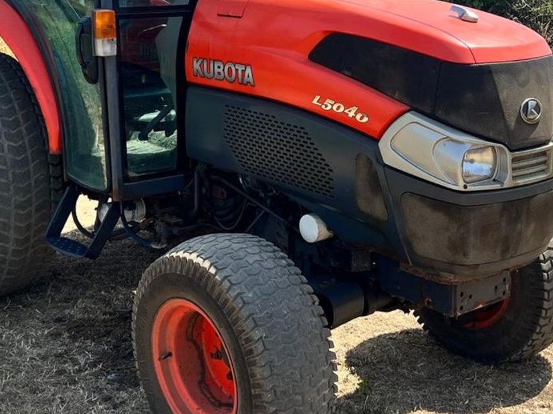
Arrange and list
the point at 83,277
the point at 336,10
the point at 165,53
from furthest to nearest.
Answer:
the point at 83,277
the point at 165,53
the point at 336,10

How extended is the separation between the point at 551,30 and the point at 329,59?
9955 mm

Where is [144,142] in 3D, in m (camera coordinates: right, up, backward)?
(-0.53, 0.26, -3.50)

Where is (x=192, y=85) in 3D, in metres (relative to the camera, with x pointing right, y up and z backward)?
(-0.32, 0.46, -3.32)

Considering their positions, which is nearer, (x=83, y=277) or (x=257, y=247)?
(x=257, y=247)

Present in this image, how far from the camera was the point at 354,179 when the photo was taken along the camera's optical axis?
9.30ft

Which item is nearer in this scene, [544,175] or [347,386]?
[544,175]

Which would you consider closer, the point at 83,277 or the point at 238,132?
the point at 238,132

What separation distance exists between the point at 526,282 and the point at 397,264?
27.4 inches

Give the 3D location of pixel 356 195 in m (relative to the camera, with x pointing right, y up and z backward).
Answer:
(0.26, 0.04, -2.84)

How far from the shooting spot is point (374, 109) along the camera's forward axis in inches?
108

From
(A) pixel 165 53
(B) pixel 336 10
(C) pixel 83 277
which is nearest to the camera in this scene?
(B) pixel 336 10

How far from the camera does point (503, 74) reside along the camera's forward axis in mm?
2689

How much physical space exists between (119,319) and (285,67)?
169 cm

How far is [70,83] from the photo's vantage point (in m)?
3.66

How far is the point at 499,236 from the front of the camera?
9.16 ft

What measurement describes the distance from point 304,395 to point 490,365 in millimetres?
1294

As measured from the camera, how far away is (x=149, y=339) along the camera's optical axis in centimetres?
312

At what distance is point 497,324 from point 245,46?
1566 millimetres

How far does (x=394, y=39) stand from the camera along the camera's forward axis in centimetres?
272

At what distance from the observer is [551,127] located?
287 cm

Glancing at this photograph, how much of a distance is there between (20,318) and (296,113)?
6.17 feet

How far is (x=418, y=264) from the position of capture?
2820mm
